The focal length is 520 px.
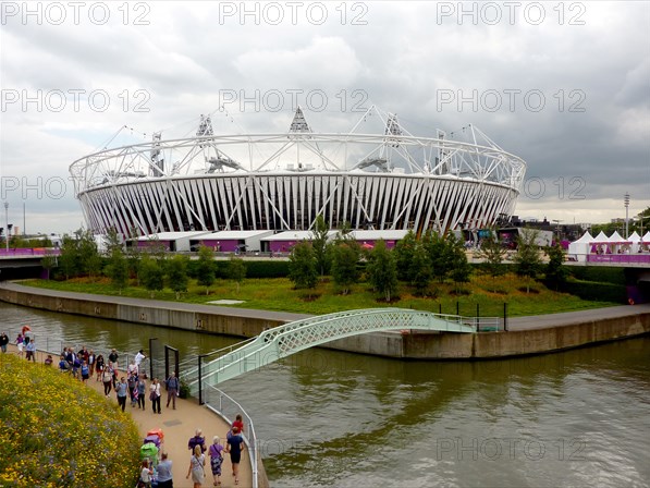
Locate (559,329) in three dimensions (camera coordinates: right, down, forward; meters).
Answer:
(11.17, 4.08, 24.55)

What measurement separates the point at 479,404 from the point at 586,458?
14.3 ft

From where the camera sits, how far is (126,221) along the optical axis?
250 feet

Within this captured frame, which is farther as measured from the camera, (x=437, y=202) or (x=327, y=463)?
(x=437, y=202)

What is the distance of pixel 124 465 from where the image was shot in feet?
31.4

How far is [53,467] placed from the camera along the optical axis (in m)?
8.23

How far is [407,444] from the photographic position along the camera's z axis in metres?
14.2

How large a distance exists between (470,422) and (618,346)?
14444mm

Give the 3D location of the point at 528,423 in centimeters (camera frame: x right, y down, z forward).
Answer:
(615, 541, 1556)

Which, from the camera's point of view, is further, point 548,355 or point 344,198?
point 344,198

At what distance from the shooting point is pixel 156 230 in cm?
7315

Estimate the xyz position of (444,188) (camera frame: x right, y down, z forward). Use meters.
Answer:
(16.09, -7.39, 69.17)

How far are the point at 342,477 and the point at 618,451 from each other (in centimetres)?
739

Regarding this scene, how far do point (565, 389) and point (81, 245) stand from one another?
48.6 meters

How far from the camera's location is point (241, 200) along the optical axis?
66.8 metres

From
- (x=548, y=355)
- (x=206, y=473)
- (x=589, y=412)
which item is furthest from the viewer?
(x=548, y=355)

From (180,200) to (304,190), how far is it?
1710 centimetres

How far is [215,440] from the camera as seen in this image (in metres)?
10.0

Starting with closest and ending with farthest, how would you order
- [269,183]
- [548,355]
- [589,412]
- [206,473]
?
[206,473] < [589,412] < [548,355] < [269,183]

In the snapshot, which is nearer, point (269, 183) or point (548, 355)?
point (548, 355)

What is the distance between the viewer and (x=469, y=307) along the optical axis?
30.1 m

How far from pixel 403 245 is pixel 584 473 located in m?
22.8

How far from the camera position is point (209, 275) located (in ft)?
126
